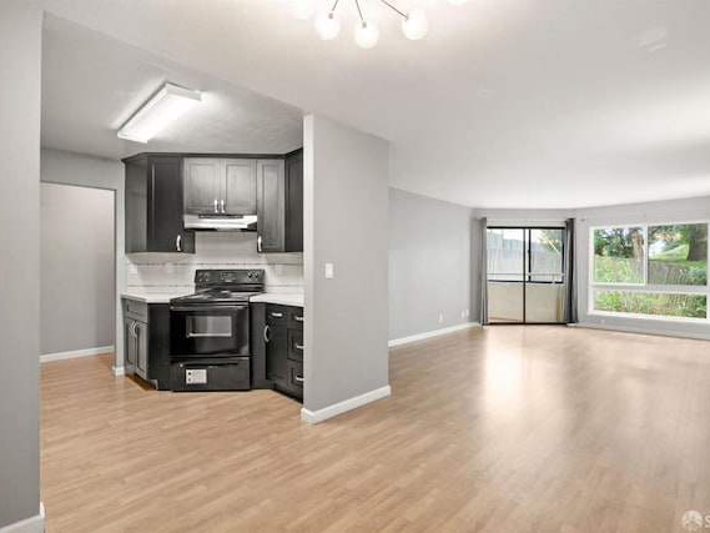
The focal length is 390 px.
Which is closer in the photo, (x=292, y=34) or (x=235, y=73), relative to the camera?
(x=292, y=34)

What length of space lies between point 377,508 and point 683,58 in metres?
3.09

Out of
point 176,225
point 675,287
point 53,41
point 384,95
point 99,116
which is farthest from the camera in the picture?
point 675,287

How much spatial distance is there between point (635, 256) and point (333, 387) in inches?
280

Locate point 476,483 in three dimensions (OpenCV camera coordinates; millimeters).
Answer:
(712, 1273, 2283)

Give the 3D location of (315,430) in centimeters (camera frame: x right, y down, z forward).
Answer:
(-30, 126, 304)

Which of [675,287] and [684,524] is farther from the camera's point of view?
[675,287]

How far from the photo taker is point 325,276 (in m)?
3.24

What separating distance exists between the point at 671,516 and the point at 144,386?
4.39m

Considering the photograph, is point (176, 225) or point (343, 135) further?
point (176, 225)

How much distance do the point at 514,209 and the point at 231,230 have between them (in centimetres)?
626

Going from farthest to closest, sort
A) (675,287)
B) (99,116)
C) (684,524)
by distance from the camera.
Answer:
(675,287), (99,116), (684,524)

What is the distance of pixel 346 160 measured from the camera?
3.42 metres

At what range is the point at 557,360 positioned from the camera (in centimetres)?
524

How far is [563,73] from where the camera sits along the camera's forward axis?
2.45 meters

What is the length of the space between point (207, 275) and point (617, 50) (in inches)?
171

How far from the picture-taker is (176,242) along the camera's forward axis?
4411mm

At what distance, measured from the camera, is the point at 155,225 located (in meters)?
4.40

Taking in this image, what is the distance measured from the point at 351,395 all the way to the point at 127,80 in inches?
115

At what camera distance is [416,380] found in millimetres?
4379

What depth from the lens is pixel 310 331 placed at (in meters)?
3.18

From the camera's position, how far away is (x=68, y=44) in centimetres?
227

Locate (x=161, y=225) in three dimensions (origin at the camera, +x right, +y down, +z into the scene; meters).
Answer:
(-2.13, -0.45, 4.40)
